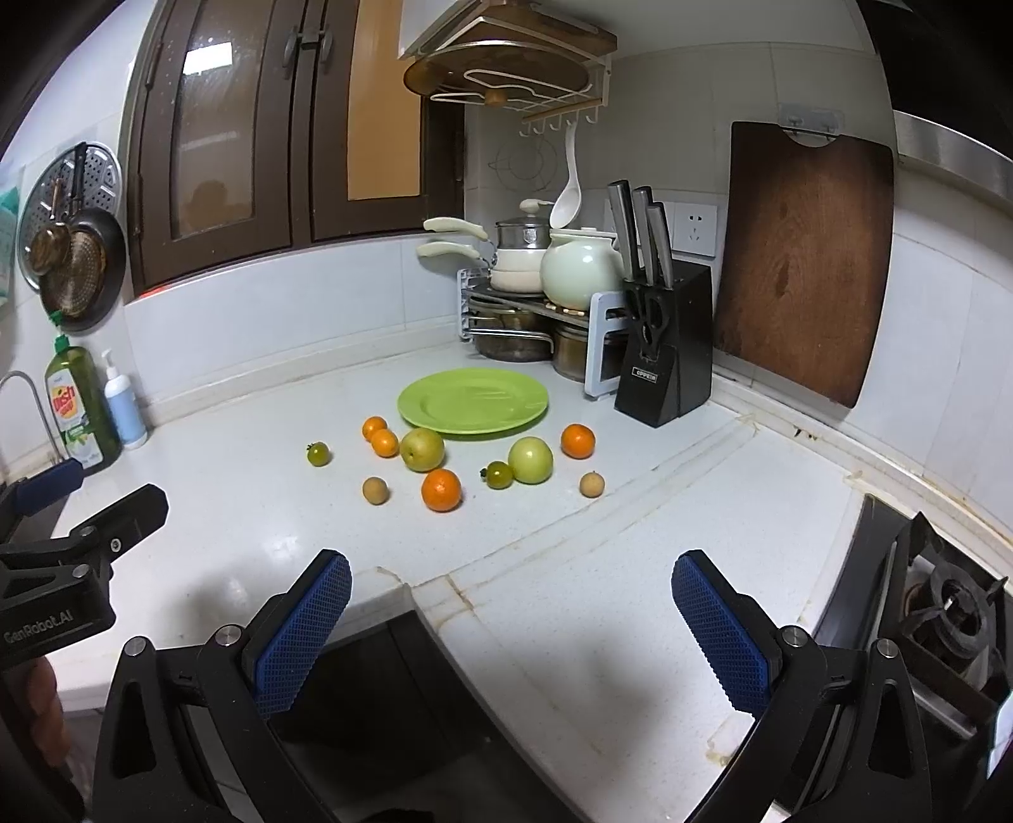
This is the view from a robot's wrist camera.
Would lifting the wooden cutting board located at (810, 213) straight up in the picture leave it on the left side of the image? No.
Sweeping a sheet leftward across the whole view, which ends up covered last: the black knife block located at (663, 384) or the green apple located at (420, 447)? The green apple.
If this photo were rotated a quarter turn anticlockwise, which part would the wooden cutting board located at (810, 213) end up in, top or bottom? Top.
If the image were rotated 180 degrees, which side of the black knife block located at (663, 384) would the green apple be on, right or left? Right.
